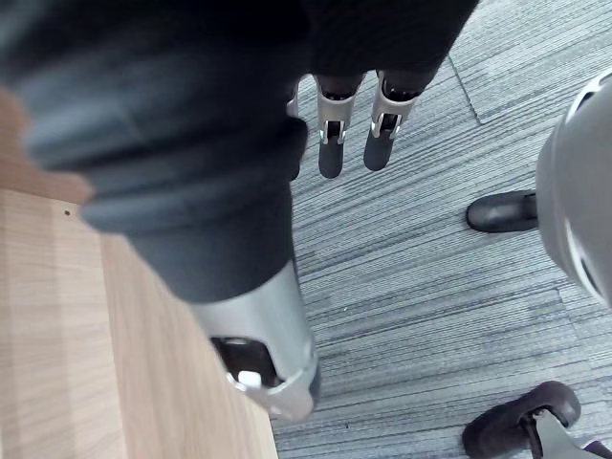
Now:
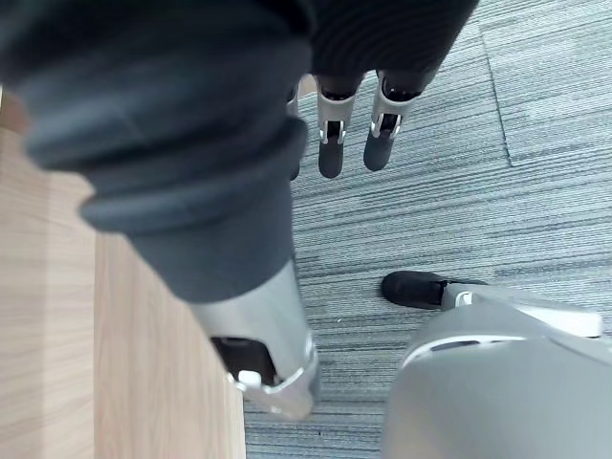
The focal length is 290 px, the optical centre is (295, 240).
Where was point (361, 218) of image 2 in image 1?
[348, 206]
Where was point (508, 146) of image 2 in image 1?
[473, 107]
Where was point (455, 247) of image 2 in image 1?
[443, 213]
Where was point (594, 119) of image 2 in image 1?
[551, 61]
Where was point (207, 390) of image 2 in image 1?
[228, 402]
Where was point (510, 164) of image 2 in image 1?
[479, 123]
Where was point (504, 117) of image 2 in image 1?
[464, 80]
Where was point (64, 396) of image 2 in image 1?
[94, 432]
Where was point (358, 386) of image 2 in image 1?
[376, 371]
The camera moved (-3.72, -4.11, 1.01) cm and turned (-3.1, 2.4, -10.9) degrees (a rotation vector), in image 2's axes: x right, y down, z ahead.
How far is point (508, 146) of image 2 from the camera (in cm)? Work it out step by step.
Match in image 1: (473, 107)
Lens distortion: small
Without the rotation = (473, 107) rotated by (3.1, -2.4, 10.9) degrees = (484, 127)
Parallax in x = 484 - 508 = -24 px
Pixels from centre = 484 - 295 = 189 px
Depth = (focal length * move right - pixels from centre * move ahead) / parallax = (290 * (-3.72) - 189 * 1.01) / (-24) = (-1078.8 - 190.89) / (-24) = -1269.69 / (-24) = 52.9 cm
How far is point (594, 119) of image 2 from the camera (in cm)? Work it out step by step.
Match in image 1: (551, 61)
Lens distortion: too large to triangulate
Depth: about 49.2 cm
